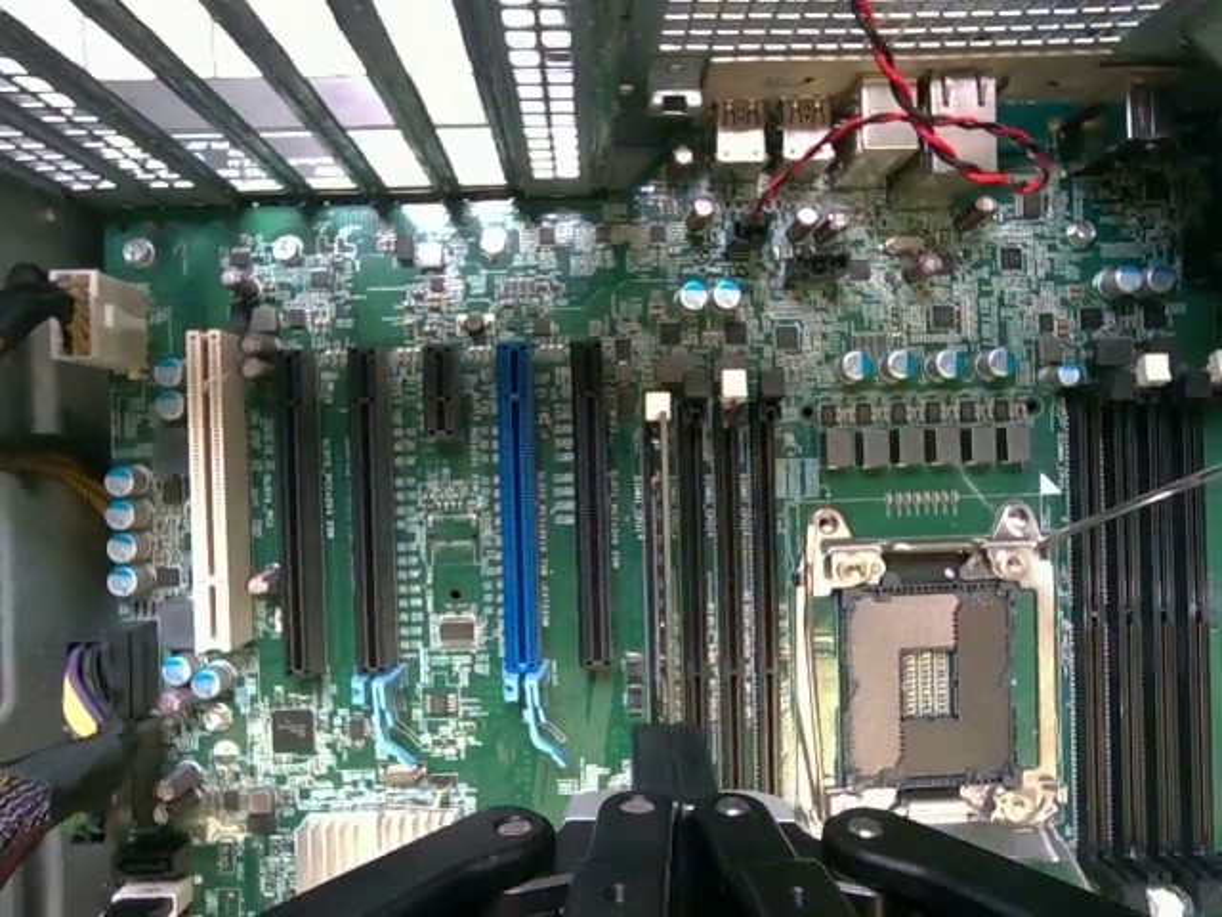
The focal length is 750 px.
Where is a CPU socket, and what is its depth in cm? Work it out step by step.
Location: (930, 684)
Endpoints: (803, 669), (1059, 661)
Apparent span = sqrt((1059 - 803)^2 + (669 - 661)^2) = 256 px
True span: about 7.7 cm
Depth = focal length * true span / apparent span = 750 * 7.7 / 256 = 22.6 cm
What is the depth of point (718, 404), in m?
0.215
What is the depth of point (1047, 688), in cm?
21.9
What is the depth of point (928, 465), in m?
0.218
